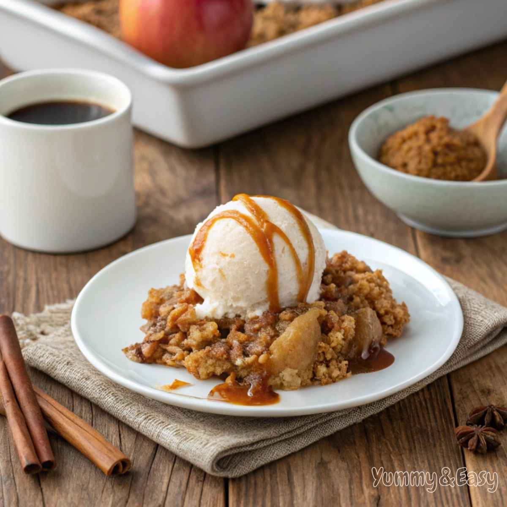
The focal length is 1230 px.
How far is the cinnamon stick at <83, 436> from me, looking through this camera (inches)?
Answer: Estimated at 22.3 in.
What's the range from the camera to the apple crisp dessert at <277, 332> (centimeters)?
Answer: The depth is 60.1 cm.
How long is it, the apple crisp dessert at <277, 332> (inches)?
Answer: Best guess, 5.5 in.
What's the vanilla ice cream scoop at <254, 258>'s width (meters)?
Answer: 0.071 m or so.
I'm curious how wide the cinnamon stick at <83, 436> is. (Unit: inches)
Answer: 0.5 in wide.
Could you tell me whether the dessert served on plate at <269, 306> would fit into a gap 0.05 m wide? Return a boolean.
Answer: false
